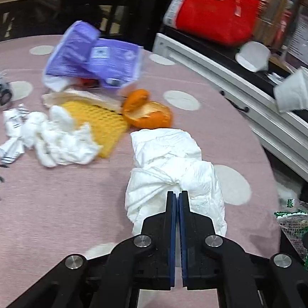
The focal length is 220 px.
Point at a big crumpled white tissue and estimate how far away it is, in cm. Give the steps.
Pixel: (173, 174)
Endpoints: (128, 181), (219, 182)
Apparent size = sqrt((219 - 128)^2 + (182 - 181)^2) = 91 px
Physical size ≈ 6.2 cm
Distance = focal length * physical size / apparent size = 220 * 6.2 / 91 = 15.0 cm
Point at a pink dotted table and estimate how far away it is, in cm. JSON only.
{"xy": [34, 235], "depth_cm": 16.0}
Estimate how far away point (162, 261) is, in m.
0.07
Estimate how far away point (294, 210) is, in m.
0.20
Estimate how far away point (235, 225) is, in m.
0.24
